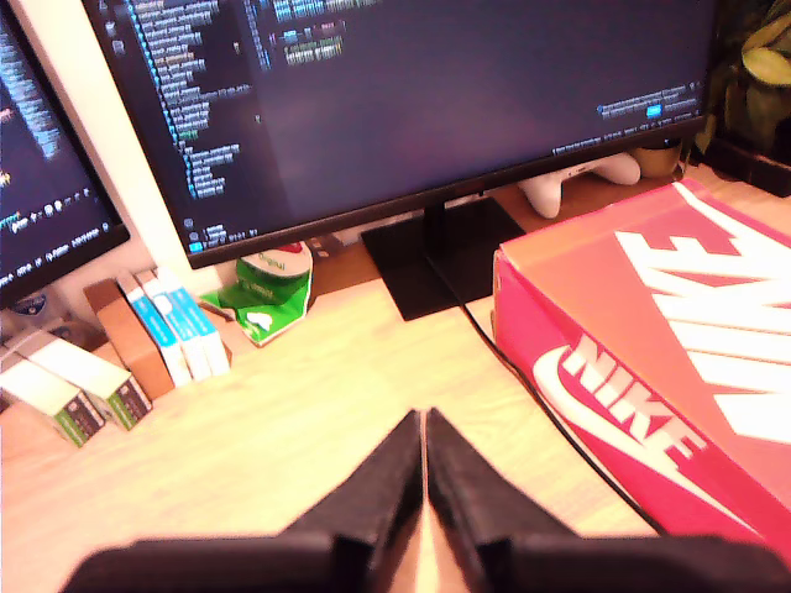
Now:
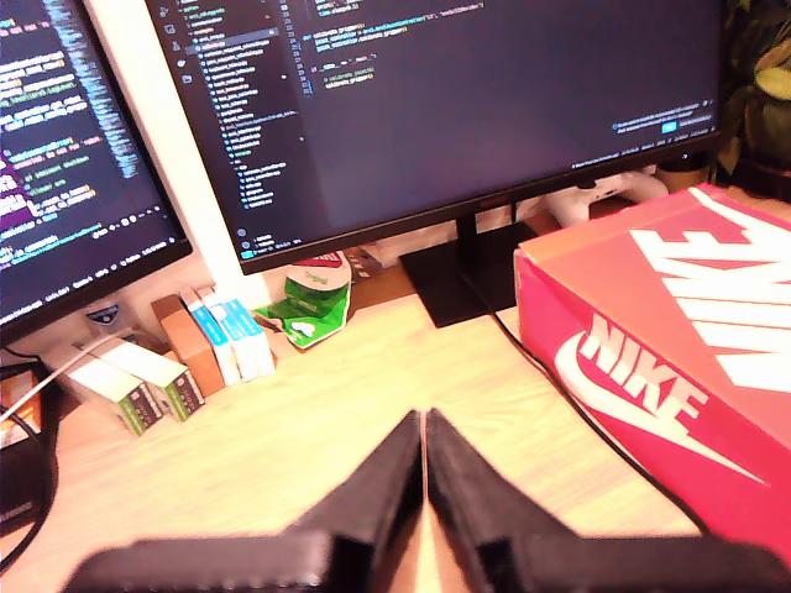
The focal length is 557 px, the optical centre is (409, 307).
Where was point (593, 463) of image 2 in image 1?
[573, 484]
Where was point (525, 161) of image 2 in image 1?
[504, 145]
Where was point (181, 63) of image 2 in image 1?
[109, 26]
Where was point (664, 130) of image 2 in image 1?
[648, 113]
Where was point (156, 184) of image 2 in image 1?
[83, 162]
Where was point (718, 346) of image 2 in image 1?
[715, 382]
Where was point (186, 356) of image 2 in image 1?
[129, 359]
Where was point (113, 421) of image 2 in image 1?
[48, 430]
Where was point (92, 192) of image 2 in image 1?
[5, 176]
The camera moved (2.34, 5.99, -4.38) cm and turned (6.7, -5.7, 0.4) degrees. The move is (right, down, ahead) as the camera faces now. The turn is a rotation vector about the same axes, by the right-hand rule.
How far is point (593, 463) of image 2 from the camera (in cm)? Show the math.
In image 1: (573, 484)
Lens distortion: small
Without the rotation = (573, 484) rotated by (-6.7, 5.7, -0.4) degrees = (646, 566)
Shift in y = 566 − 463 = 103 px
Pixels from centre = 566 − 307 = 259 px
Depth = (focal length × move down − pixels from centre × move ahead) / shift = (557 × 5.99 − 259 × (-4.38)) / 103 = (3336.43 − (-1134.42)) / 103 = 4470.85 / 103 = 43.4 cm
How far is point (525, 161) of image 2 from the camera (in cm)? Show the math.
In image 1: (504, 145)
Lens distortion: small
Without the rotation = (504, 145) rotated by (-6.7, 5.7, -0.4) degrees = (558, 210)
Shift in y = 210 − 161 = 49 px
Pixels from centre = 210 − 307 = -97 px
Depth = (focal length × move down − pixels from centre × move ahead) / shift = (557 × 5.99 − (-97) × (-4.38)) / 49 = (3336.43 − 424.86) / 49 = 2911.57 / 49 = 59.4 cm
